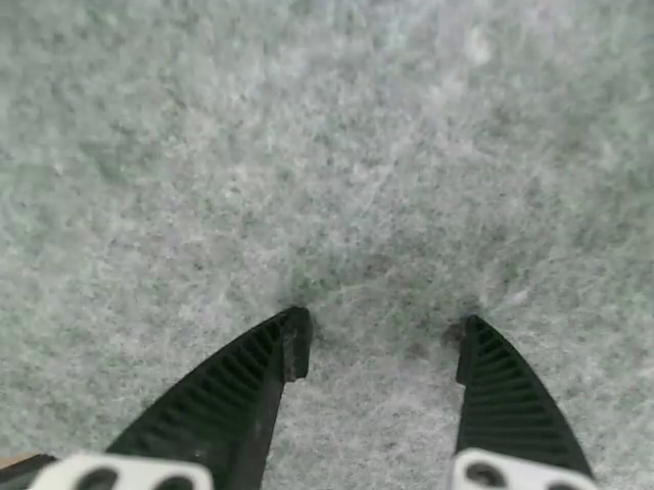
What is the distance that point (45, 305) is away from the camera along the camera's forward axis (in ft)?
0.471

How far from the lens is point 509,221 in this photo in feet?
0.415

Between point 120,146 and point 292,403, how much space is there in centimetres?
9.7

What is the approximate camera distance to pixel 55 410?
0.529 ft

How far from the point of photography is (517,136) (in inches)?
4.62

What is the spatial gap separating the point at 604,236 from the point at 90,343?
158mm

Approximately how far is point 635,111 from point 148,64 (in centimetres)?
12.0

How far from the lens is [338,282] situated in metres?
0.137

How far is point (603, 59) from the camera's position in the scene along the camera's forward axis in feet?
0.356

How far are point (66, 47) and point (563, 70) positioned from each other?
12.0 cm

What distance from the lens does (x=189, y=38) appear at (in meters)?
0.111

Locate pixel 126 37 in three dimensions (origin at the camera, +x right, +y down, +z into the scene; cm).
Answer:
(-5.2, -5.0, 11.2)

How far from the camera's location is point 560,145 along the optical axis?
117mm

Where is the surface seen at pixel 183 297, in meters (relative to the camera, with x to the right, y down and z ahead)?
(-0.048, 0.016, 0.141)

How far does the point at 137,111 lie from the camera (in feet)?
0.390

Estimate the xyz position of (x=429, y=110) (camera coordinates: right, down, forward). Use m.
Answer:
(0.022, -0.034, 0.116)

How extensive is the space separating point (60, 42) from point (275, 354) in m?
0.092

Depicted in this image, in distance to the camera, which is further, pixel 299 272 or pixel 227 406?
pixel 299 272

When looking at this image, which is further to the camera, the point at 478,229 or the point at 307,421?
the point at 307,421

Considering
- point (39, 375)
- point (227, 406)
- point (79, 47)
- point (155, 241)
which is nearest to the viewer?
point (227, 406)

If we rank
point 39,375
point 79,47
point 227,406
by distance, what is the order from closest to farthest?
point 227,406
point 79,47
point 39,375

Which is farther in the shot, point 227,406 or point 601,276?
point 601,276
